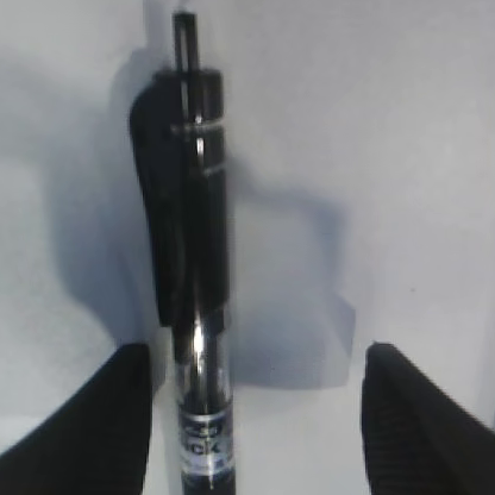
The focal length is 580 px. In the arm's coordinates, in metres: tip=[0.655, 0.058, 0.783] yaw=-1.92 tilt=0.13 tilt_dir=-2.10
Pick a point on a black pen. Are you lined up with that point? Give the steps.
Black pen: at (195, 312)
Where the gripper would land: (253, 365)
Offset right in the image ~ -0.013 m
Offset up in the image ~ 0.020 m
Image right, in the arm's axes = (cos(yaw), sin(yaw)) = (cos(-1.92), sin(-1.92)) = (-0.342, -0.940)
Image up, in the arm's axes = (-sin(yaw), cos(yaw)) = (0.940, -0.342)
Move = offset right * image right + offset up * image up = -0.013 * (-0.342, -0.940) + 0.020 * (0.940, -0.342) = (0.023, 0.005) m
Target = tip + move = (0.655, 0.058) + (0.023, 0.005) = (0.678, 0.063) m
Distance to move = sqrt(0.023**2 + 0.005**2) = 0.024 m
Lined up (within 0.02 m)? 0.024 >= 0.02, so no
